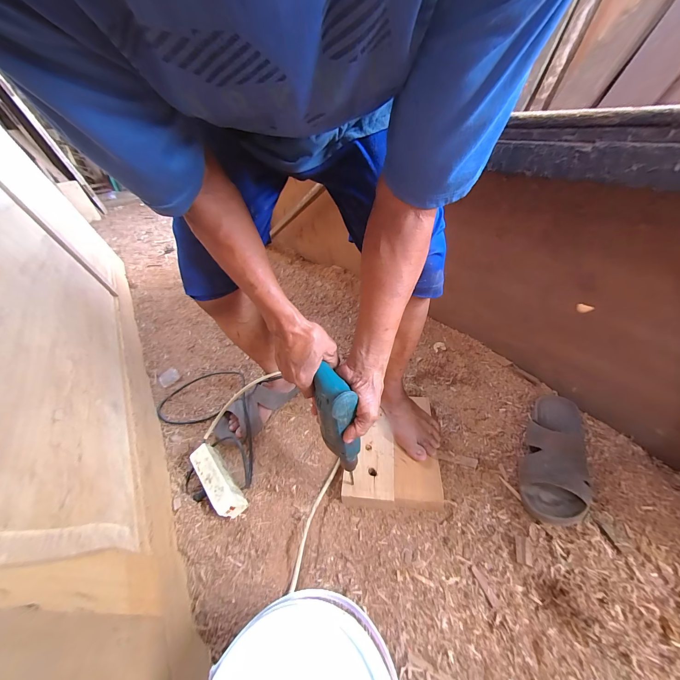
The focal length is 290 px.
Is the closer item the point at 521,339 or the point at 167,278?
the point at 521,339

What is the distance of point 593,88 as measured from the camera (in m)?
0.90

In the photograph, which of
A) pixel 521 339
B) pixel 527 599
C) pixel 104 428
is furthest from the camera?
pixel 521 339

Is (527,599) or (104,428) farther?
(104,428)

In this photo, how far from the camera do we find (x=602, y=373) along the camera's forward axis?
1.951 feet

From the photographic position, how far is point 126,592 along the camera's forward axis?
1.114 feet

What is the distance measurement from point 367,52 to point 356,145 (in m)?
0.22

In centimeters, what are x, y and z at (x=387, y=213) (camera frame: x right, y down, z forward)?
(5.8, -15.5, 35.4)

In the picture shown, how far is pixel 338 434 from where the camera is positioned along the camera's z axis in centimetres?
43.3

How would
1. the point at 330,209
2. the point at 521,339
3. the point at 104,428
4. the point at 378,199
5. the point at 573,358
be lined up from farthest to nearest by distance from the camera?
the point at 330,209, the point at 521,339, the point at 573,358, the point at 104,428, the point at 378,199

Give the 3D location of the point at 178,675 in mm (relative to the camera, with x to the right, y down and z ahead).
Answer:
(-183, 381, 328)

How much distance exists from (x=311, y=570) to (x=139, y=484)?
0.33m

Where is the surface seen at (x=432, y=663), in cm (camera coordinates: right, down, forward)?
(12.6, 44.0, 39.2)

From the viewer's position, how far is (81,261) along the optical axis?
44.18 inches

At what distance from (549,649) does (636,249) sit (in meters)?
0.64

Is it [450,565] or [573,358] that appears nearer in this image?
[450,565]

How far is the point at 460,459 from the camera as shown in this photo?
64.1 cm

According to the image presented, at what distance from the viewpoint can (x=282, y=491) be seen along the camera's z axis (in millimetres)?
590

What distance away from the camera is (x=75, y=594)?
288 mm

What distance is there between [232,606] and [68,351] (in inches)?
22.78

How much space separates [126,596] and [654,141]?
2.757ft

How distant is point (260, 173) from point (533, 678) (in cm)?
81.4

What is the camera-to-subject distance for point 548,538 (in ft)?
1.61
